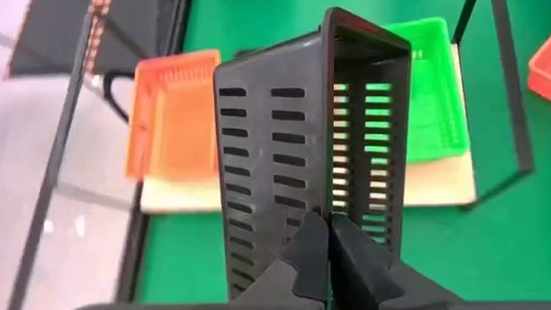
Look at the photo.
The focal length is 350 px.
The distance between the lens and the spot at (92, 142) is 1458mm.
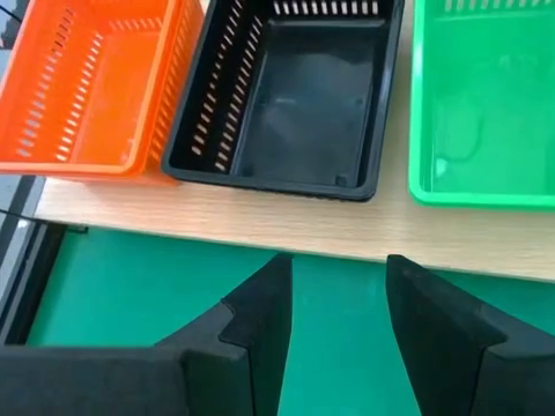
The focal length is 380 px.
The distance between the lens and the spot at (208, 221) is 257mm.
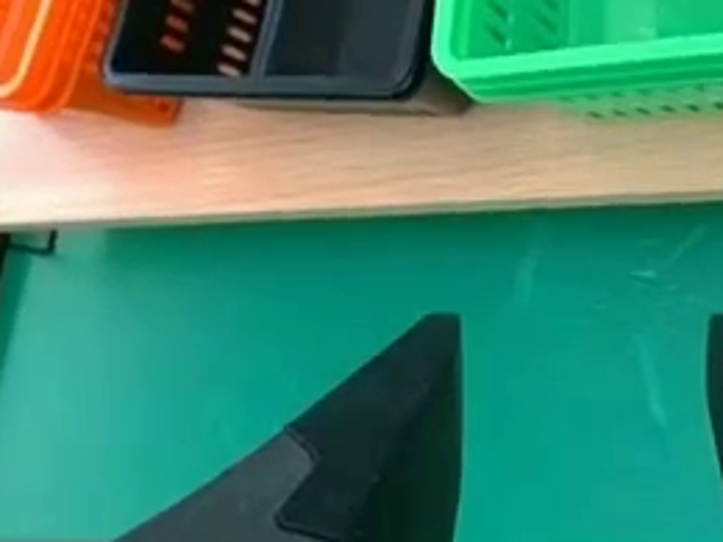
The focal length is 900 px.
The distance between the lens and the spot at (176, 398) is 385mm.
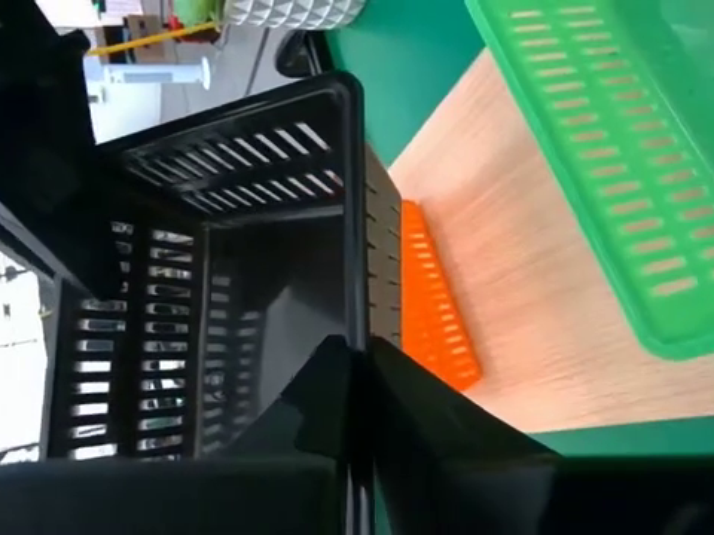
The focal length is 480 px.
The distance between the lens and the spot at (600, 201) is 157mm.
